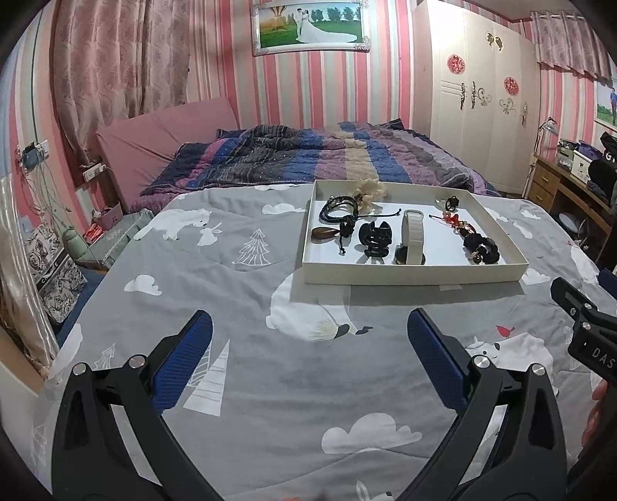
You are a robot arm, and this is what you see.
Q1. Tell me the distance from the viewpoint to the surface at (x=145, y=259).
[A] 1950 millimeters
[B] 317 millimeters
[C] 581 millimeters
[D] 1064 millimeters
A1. B

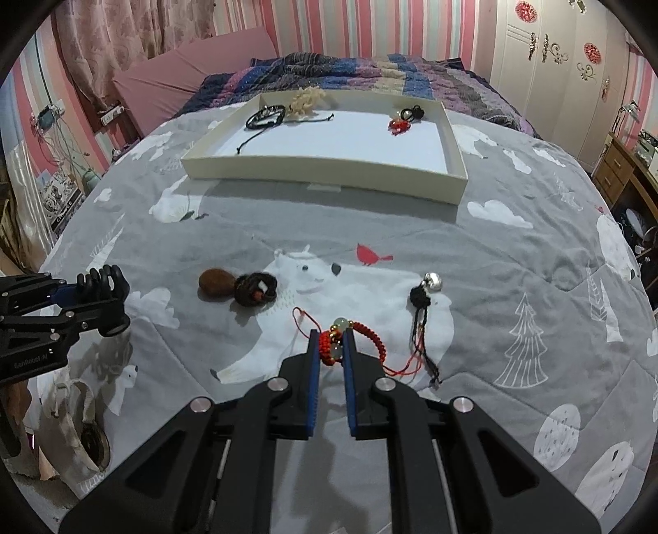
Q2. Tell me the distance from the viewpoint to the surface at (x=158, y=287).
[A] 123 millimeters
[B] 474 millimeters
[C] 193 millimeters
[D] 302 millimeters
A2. C

